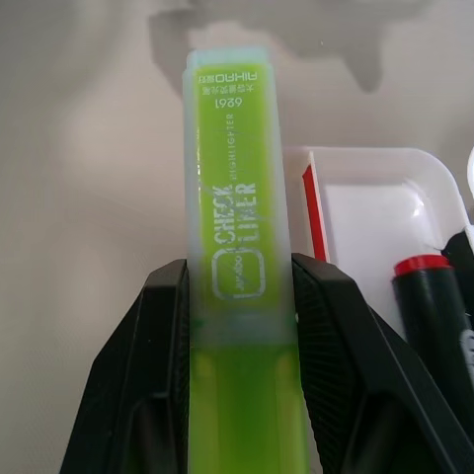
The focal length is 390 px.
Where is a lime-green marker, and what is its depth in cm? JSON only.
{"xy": [248, 429], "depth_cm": 8.2}
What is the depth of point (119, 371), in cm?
6.2
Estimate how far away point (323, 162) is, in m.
0.15
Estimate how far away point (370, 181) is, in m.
0.16
